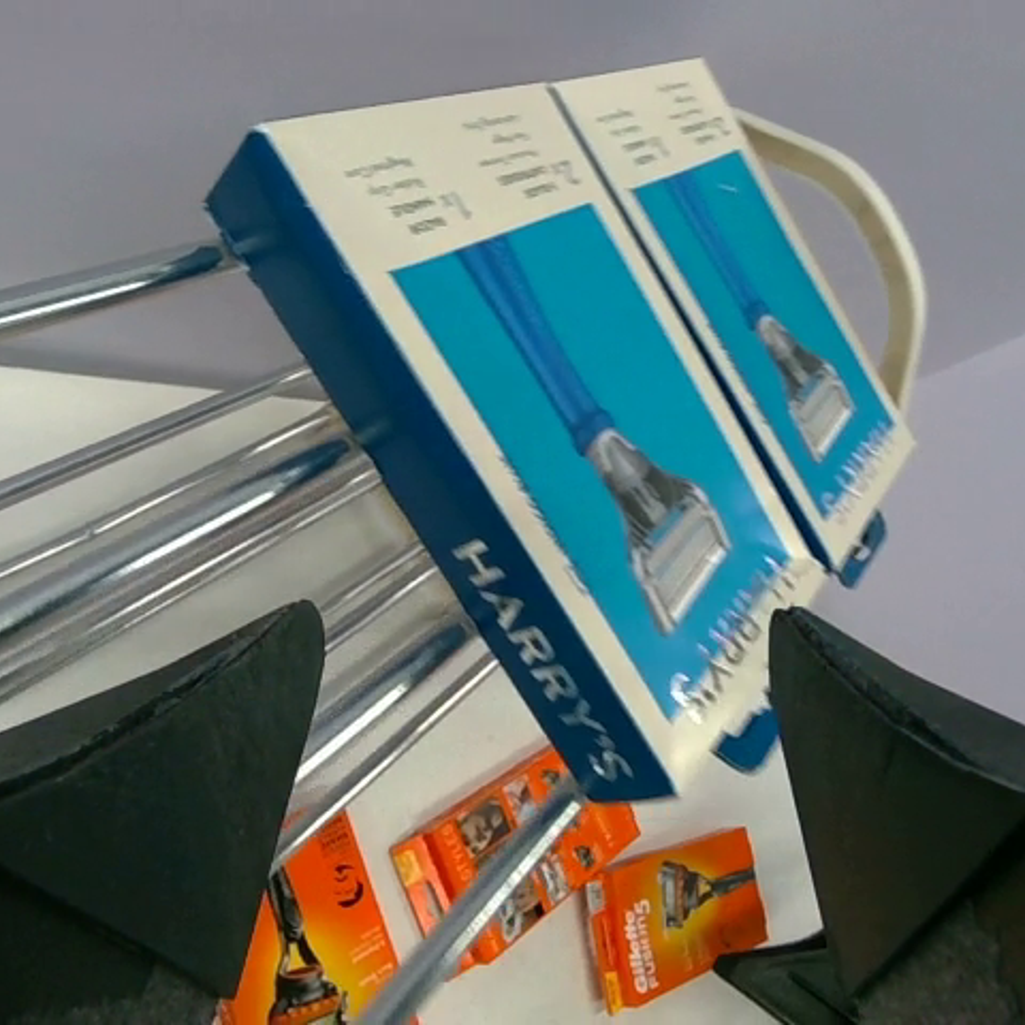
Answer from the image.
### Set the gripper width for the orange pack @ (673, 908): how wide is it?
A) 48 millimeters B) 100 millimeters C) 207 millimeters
B

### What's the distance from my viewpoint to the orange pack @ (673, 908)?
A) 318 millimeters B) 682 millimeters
B

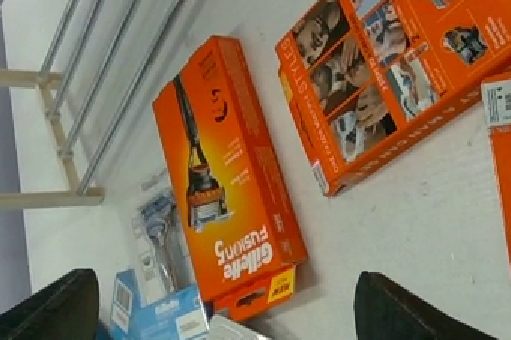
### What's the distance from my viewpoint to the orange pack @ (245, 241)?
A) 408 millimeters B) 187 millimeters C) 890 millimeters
A

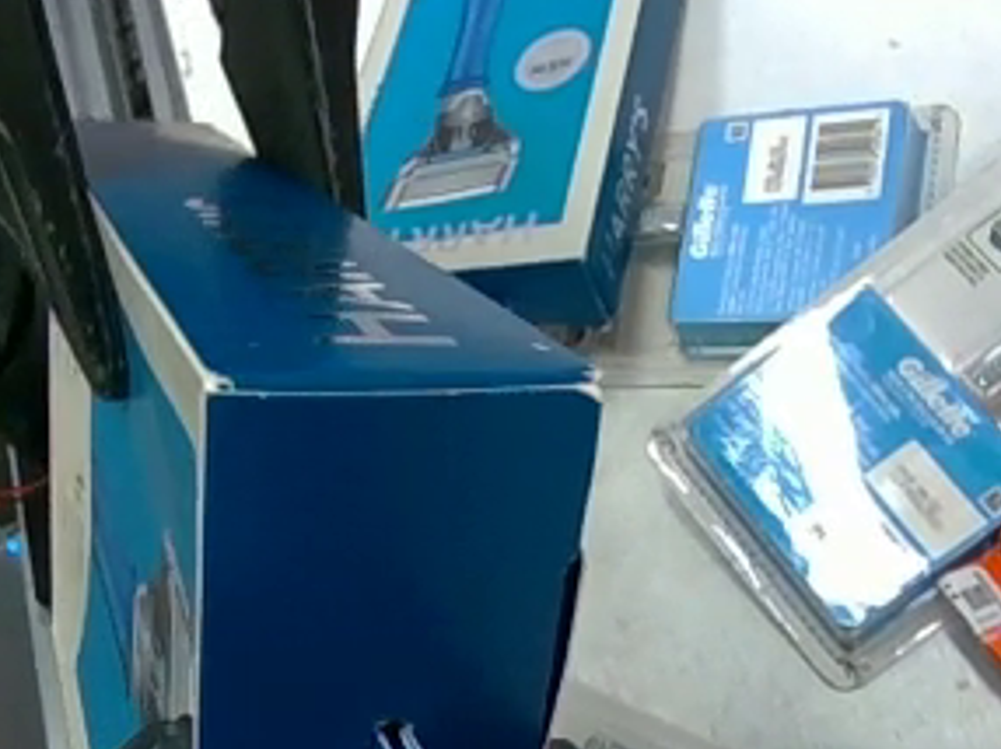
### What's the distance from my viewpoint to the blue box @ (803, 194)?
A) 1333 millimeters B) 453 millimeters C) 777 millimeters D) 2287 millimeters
B

